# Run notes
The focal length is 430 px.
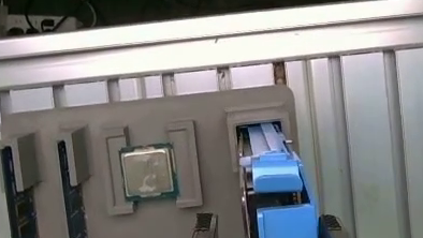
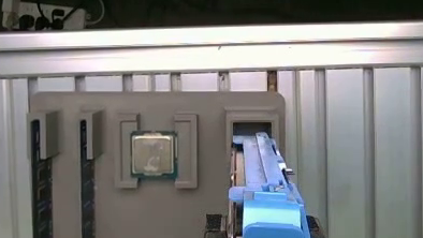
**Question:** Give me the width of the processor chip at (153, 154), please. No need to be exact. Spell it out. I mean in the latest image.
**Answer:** Four centimetres.

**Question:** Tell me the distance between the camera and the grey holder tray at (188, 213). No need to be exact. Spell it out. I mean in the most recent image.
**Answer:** Thirty-five centimetres.

